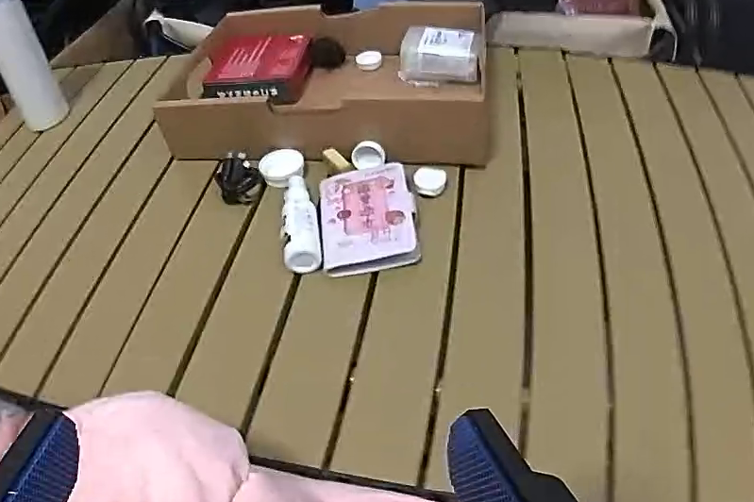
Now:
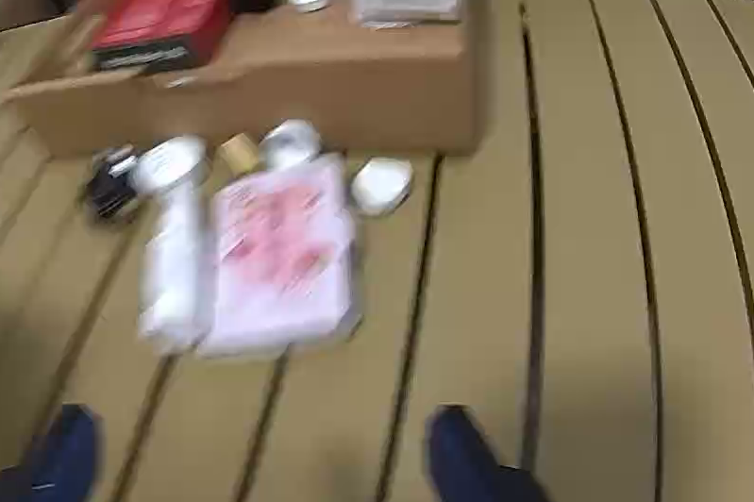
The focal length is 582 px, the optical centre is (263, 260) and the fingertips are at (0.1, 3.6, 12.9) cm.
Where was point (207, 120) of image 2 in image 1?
[304, 138]
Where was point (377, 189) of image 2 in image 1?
[428, 182]
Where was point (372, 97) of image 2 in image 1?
[425, 126]
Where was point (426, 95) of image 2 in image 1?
[459, 128]
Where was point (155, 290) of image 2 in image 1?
[290, 233]
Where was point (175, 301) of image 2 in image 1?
[305, 240]
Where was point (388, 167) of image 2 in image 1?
[433, 170]
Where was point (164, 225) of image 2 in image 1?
[287, 200]
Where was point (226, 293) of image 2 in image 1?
[338, 237]
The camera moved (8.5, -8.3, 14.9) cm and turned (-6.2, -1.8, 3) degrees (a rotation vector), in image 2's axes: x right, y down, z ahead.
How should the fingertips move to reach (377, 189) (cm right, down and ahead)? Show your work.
Same point in image 1: (428, 182)
Lens distortion: small
Corrected for the turn = (428, 182) rotated by (6.2, 1.8, -3) degrees = (446, 106)
Parallax in y = 106 - 189 = -83 px
Pixels from centre = 106 - 260 = -154 px
Depth = (focal length * move down - pixels from centre * move ahead) / parallax = (582 * (-8.3) - (-154) * 14.9) / (-83) = (-4830.6 - (-2294.6)) / (-83) = -2536 / (-83) = 30.6 cm
Right of the camera = (x - centre x) * depth / focal length = (377 - 263) * 30.6 / 582 = 6.0 cm
Down from the camera = (y - centre y) * depth / focal length = (189 - 260) * 30.6 / 582 = -3.7 cm
From the fingertips = (right, down, depth) - fingertips = (6.0, -3.7, 30.6) - (0.1, 3.6, 12.9) = (5.9, -7.3, 17.7) cm
Between the fingers? no
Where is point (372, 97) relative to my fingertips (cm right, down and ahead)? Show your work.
Same point in image 1: (425, 126)
Lens distortion: too large to triangulate
Estimated depth: about 30.0 cm
Right of the camera: about 5.8 cm
Down from the camera: about -8.7 cm
From the fingertips = (right, down, depth) - fingertips = (5.8, -8.7, 30.0) - (0.1, 3.6, 12.9) = (5.7, -12.3, 17.1) cm
Between the fingers? no
